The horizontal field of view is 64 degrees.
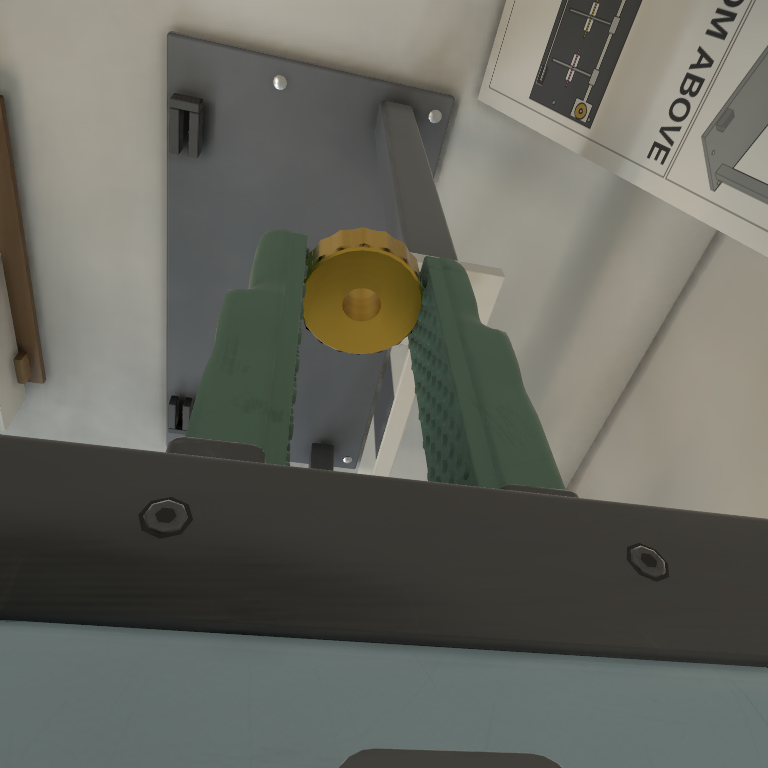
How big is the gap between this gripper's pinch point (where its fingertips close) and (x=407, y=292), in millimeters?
17

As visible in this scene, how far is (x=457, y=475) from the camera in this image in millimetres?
100

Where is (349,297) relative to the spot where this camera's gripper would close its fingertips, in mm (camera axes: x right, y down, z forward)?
(-2, 4, -2)

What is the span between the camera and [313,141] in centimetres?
38.8

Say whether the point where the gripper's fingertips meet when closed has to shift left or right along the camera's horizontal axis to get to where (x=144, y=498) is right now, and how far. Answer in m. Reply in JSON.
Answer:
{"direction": "left", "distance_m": 0.017}

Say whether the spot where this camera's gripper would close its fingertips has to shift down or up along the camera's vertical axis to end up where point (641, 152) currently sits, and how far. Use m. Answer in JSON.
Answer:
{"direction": "up", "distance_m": 0.087}

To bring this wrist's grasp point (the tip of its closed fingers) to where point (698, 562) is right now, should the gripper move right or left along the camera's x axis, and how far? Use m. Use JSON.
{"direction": "right", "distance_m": 0.041}

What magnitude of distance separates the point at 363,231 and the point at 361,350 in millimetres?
28

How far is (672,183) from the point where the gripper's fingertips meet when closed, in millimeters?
210

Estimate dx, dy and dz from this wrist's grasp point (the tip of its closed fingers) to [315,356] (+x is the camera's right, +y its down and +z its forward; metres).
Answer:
(-0.048, 0.003, 0.340)

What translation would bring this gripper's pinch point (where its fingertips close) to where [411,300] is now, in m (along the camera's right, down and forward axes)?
(0.012, 0.006, -0.011)

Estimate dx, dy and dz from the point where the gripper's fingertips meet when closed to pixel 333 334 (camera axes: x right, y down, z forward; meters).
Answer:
(-0.006, 0.014, -0.006)

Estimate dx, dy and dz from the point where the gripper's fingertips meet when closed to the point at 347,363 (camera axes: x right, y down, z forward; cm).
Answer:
(-2.3, 0.9, 34.6)

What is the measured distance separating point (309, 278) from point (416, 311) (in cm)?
2.5

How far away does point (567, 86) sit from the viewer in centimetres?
32.6

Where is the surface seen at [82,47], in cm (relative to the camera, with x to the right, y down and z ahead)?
(-17.3, -19.4, 35.6)

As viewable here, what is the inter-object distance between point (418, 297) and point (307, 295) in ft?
0.081

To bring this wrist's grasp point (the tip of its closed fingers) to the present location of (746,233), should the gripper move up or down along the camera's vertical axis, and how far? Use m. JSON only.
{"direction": "up", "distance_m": 0.040}

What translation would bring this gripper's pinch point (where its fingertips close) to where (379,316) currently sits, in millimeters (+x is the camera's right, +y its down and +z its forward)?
(5, 10, -9)

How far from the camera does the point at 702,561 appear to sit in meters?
0.069
